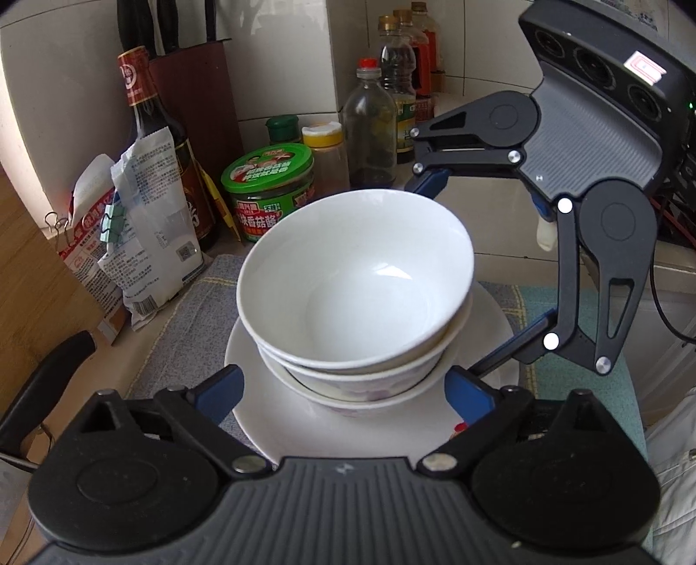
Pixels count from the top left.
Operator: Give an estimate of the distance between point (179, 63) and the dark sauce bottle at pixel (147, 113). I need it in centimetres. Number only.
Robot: 7.5
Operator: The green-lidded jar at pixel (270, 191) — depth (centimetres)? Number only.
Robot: 30.3
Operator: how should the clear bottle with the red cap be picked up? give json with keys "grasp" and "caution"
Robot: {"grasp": "close the fingers around the body of the bottle and keep it upright", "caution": "don't squeeze too hard or bump the jars and bottles next to it"}
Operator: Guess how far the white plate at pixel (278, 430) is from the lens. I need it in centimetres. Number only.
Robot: 17.0
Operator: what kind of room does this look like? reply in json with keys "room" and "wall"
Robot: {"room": "kitchen", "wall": "white tiles"}
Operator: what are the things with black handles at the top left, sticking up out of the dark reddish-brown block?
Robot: they look like kitchen knives in a knife block.
